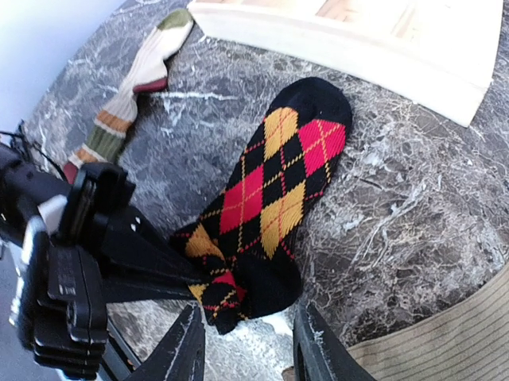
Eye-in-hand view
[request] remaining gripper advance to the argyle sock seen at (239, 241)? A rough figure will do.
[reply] Something like 4 inches.
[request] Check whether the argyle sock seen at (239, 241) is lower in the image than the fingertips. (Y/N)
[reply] N.
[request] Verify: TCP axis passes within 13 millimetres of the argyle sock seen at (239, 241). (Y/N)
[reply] N.
